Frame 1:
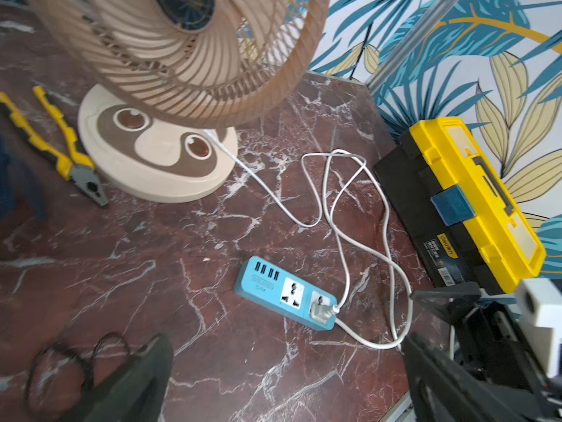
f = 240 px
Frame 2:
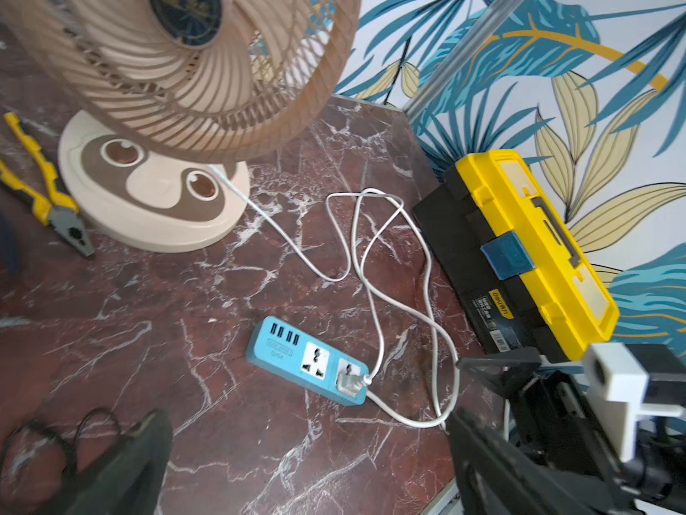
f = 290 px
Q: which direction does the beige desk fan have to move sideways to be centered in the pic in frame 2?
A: right
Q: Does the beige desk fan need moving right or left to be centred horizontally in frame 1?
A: right
